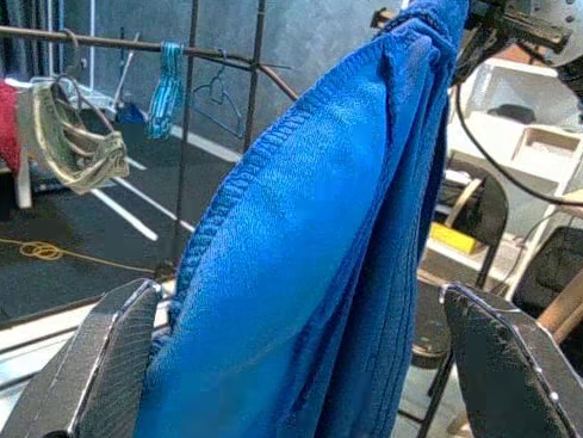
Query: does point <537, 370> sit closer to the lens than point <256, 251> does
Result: yes
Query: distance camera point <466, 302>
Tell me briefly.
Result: The camera sees point <466, 302> at a depth of 10.1 cm.
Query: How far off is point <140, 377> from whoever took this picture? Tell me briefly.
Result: The camera is separated from point <140, 377> by 8.8 cm.
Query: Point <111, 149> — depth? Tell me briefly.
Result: Along the camera's viewing axis, point <111, 149> is 91.4 cm out.
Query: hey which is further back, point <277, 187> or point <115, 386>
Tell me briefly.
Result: Between point <115, 386> and point <277, 187>, the one that lies farther from the camera is point <277, 187>.
